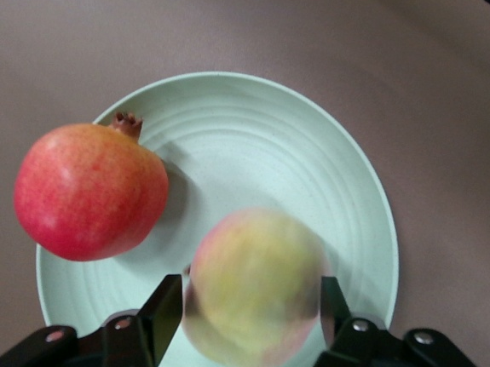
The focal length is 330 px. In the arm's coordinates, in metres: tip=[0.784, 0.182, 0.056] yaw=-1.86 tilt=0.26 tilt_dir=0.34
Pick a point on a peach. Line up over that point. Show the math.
Peach: pixel (256, 283)
Spot straight below the gripper: (253, 290)
Offset right in the image ≈ 0.007 m
Offset up in the image ≈ 0.009 m
Image right, in the arm's axes = (cos(yaw), sin(yaw)) = (cos(-1.86), sin(-1.86)) = (-0.285, -0.958)
Image up, in the arm's axes = (-sin(yaw), cos(yaw)) = (0.958, -0.285)
Move = offset right × image right + offset up × image up = 0.007 × (-0.285, -0.958) + 0.009 × (0.958, -0.285) = (0.007, -0.009) m
Goal = tip + move = (0.784, 0.182) + (0.007, -0.009) = (0.791, 0.173) m
Distance to move = √(0.007² + (-0.009)²) = 0.011 m
Lined up already (within 0.02 m)? 0.011 < 0.02, so yes
